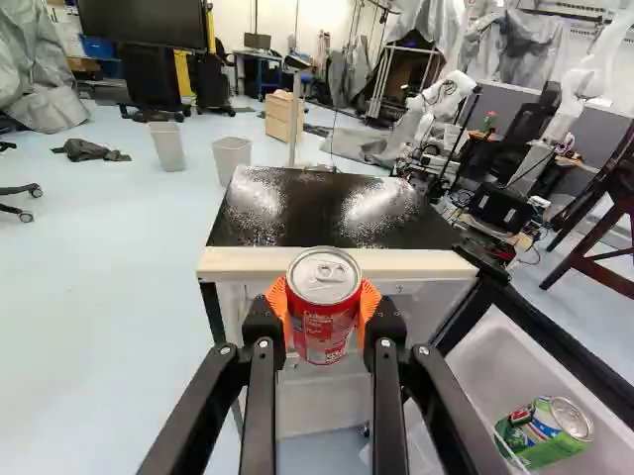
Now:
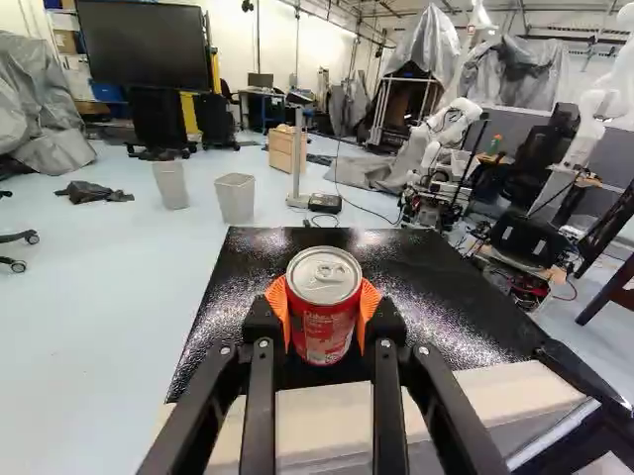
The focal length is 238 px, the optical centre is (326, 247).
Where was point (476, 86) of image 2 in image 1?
[477, 61]
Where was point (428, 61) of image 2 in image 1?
[432, 31]
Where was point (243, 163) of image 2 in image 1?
[238, 129]
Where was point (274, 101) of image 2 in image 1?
[272, 65]
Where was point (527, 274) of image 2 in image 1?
[497, 240]
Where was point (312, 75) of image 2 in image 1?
[312, 38]
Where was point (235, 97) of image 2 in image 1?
[230, 58]
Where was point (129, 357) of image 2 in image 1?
[139, 295]
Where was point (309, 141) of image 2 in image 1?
[307, 110]
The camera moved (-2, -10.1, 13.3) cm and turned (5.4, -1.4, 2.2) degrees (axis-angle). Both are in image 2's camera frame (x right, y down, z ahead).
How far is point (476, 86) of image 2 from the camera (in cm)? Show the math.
Match in image 1: (477, 61)
Lens distortion: small
With the camera's turn undone = (477, 61) rotated by (-5.4, 1.4, -2.2) degrees = (468, 87)
Parallax in x = 468 - 476 = -8 px, too small to triangulate
Depth by eye: about 295.2 cm
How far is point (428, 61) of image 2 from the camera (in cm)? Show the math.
Match in image 1: (432, 31)
Lens distortion: small
With the camera's turn undone = (432, 31) rotated by (-5.4, 1.4, -2.2) degrees = (423, 63)
Parallax in x = 423 - 428 = -5 px, too small to triangulate
Depth by eye: about 412.7 cm
